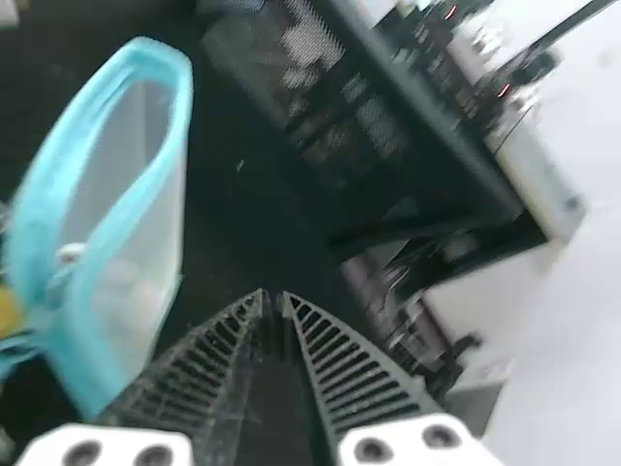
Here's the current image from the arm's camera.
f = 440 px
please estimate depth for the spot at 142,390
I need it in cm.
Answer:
Approximately 8.8 centimetres.
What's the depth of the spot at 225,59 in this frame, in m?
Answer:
The camera is 0.524 metres from the spot at 225,59.
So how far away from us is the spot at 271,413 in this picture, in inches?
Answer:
Estimated at 14.1 inches.
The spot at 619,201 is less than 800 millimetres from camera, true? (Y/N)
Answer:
N
